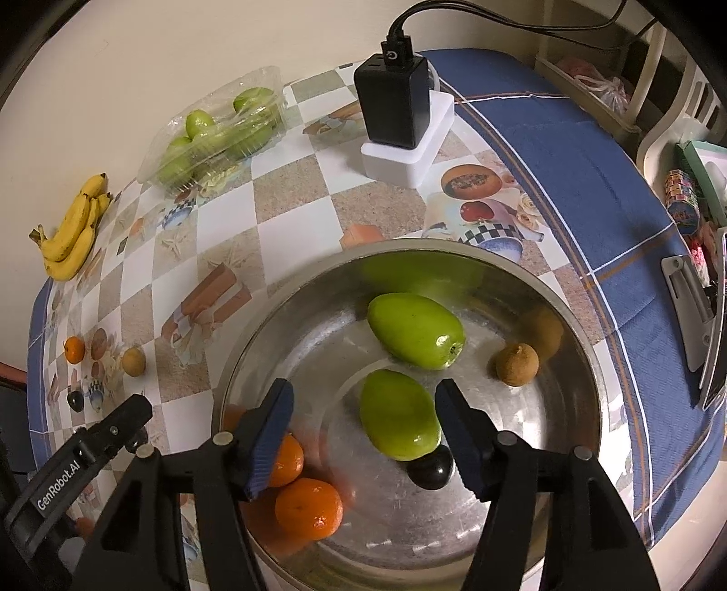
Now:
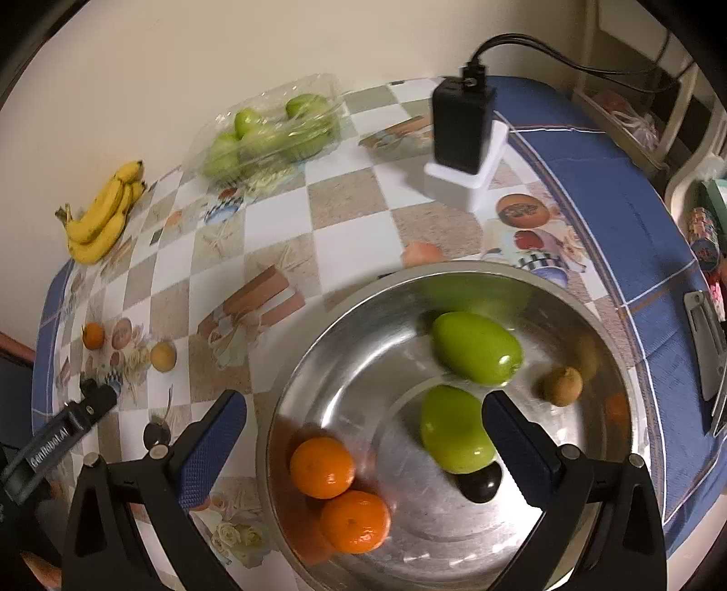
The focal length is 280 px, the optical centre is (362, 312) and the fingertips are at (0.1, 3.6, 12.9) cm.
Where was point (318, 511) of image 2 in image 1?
[274, 500]
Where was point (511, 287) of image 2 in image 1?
[451, 263]
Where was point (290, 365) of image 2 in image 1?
[233, 359]
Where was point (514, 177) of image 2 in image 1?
[463, 147]
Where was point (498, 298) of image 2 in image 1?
[438, 275]
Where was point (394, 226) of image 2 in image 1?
[334, 210]
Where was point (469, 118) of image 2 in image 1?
[394, 92]
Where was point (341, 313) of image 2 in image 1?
[277, 303]
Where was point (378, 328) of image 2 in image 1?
[317, 315]
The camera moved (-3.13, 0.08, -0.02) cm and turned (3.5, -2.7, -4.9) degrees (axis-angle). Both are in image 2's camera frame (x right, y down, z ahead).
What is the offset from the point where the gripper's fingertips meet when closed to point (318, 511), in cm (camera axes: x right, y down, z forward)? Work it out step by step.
Same point in image 1: (274, 500)
Lens distortion: too large to triangulate
Depth ≈ 14.2 cm
Right of the camera ≈ -2.8 cm
Down from the camera ≈ 12.5 cm
Offset = (right, down, depth) - fingertips = (-2.8, 12.5, 14.2) - (0.1, 3.6, 12.9) = (-2.9, 8.9, 1.3) cm
Between the fingers? no
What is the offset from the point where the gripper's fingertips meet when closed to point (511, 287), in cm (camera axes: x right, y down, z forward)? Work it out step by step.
Same point in image 1: (451, 263)
Lens distortion: too large to triangulate
Depth ≈ 15.2 cm
Right of the camera ≈ 9.1 cm
Down from the camera ≈ -1.5 cm
Offset = (right, down, depth) - fingertips = (9.1, -1.5, 15.2) - (0.1, 3.6, 12.9) = (9.0, -5.1, 2.3) cm
Between the fingers? no
